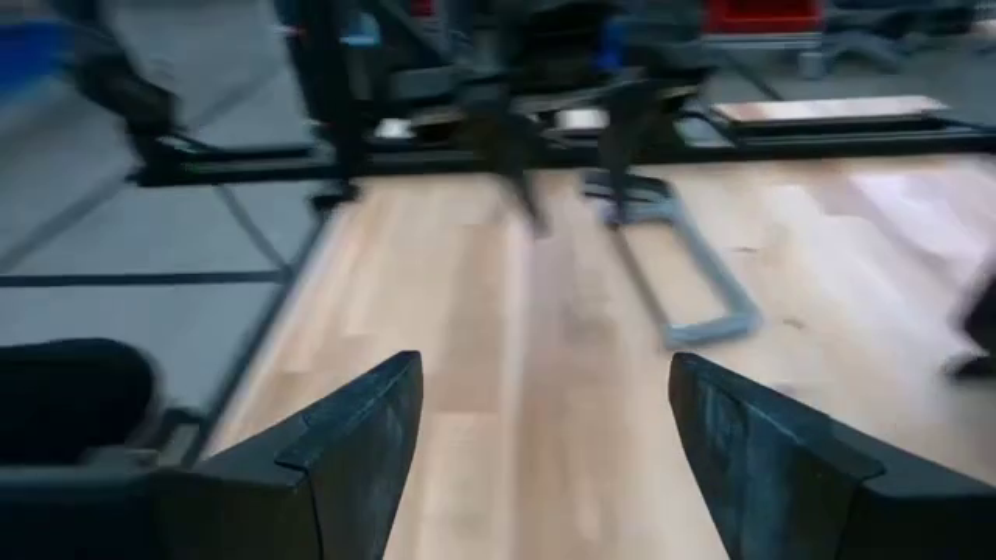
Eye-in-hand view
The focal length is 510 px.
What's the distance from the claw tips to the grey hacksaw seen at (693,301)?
approx. 32.6 centimetres
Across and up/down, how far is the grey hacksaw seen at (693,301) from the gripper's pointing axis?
right 14.3 centimetres; down 9.9 centimetres
